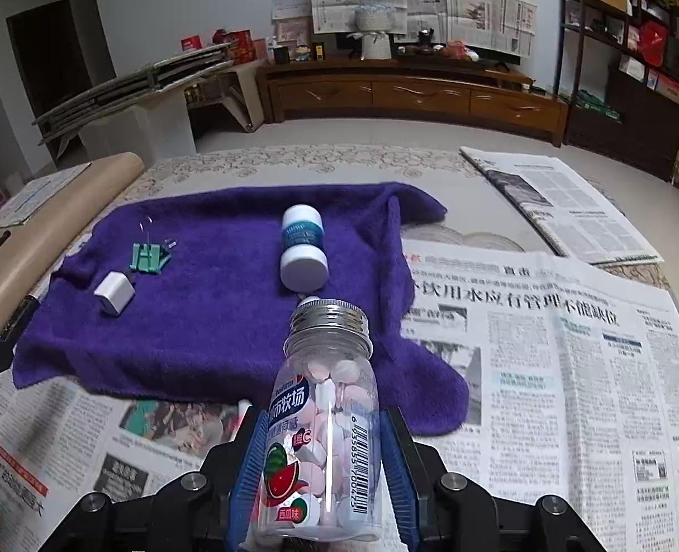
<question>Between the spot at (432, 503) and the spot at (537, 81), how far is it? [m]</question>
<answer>2.54 m</answer>
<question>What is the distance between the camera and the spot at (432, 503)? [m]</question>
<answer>0.06 m</answer>
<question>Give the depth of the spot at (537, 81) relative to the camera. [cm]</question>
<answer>175 cm</answer>
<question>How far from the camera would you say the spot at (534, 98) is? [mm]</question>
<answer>1568 mm</answer>
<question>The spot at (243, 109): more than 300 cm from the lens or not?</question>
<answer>No</answer>
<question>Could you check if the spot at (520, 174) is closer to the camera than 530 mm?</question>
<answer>Yes</answer>
